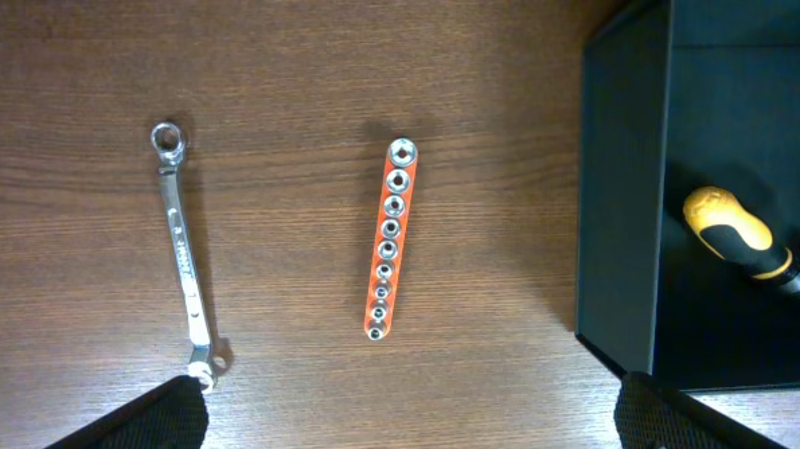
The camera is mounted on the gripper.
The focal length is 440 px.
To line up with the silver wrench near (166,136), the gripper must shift left.
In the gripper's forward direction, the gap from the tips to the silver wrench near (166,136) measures 191 mm.
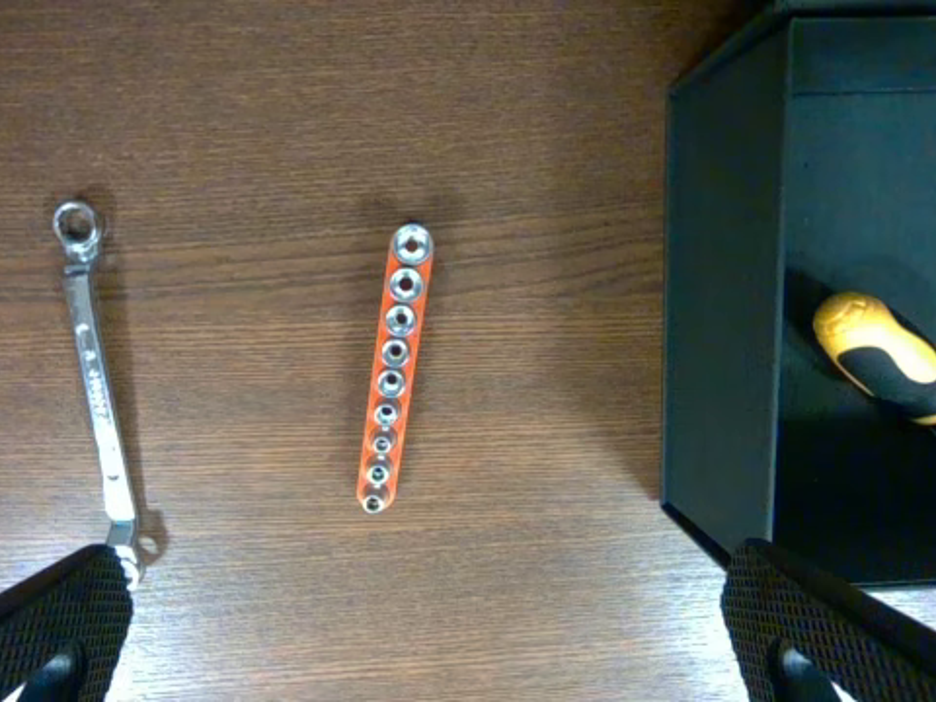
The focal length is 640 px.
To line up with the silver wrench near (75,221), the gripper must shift left.
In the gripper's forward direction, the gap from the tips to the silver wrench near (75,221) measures 191 mm.
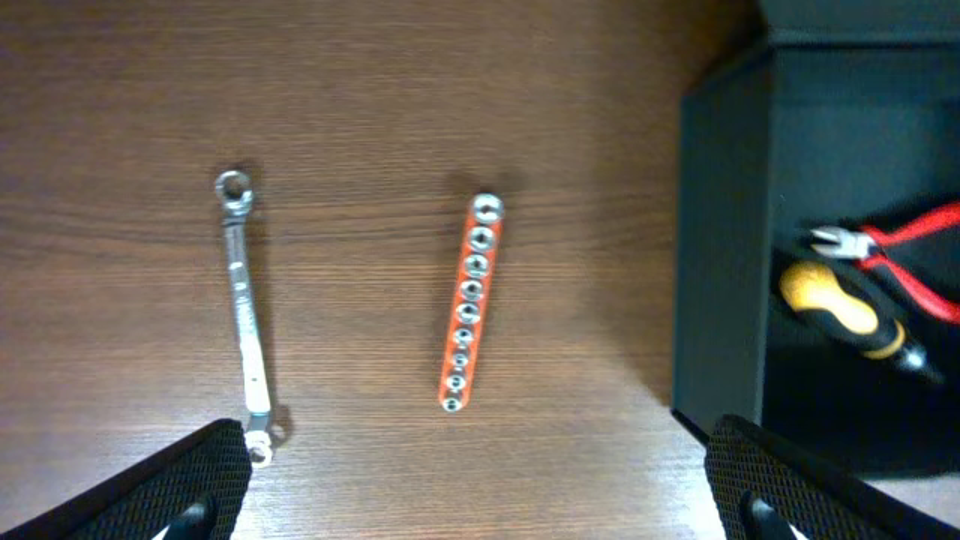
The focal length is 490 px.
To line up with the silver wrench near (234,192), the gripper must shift left.
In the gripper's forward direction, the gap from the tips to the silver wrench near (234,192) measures 192 mm.
